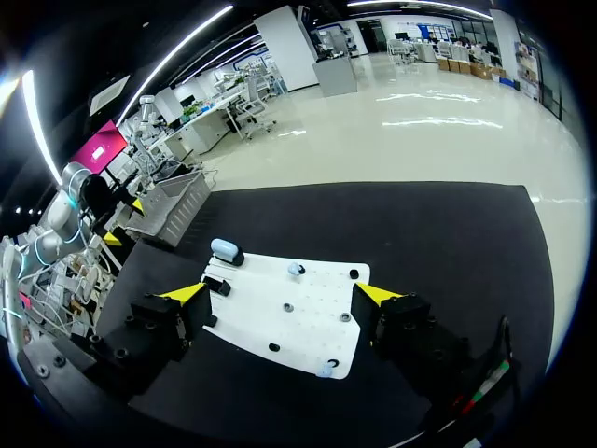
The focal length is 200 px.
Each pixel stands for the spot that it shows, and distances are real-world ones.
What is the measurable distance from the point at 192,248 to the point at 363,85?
447.2 cm

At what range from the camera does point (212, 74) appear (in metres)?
4.614

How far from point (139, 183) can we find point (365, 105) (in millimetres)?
3259

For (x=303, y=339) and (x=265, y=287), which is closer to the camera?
(x=303, y=339)

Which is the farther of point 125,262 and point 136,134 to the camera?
point 136,134

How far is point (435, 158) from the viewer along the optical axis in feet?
4.359

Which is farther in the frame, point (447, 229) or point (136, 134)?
point (136, 134)

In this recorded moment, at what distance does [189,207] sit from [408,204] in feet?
1.749

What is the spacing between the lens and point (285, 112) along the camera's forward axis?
3461mm

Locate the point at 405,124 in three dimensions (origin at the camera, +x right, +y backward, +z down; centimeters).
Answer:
(137.3, -181.9, -109.4)

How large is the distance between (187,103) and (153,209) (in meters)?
5.563

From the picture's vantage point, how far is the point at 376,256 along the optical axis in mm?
264

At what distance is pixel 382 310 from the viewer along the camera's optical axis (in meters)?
0.067

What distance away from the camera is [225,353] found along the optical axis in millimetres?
240

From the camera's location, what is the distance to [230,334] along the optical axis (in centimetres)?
25.5

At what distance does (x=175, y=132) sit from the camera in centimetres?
316.9

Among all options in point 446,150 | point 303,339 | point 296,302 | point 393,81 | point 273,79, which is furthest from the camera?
point 273,79

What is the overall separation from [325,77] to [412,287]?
13.059 feet

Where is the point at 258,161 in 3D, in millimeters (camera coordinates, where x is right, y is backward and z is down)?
(-363, -2411, -710)

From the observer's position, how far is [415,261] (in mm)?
231

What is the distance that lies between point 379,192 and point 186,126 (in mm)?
3824

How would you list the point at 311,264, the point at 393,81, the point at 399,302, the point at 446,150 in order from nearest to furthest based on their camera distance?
the point at 399,302, the point at 311,264, the point at 446,150, the point at 393,81

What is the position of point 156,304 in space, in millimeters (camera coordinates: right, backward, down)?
(-53, -61, 35)
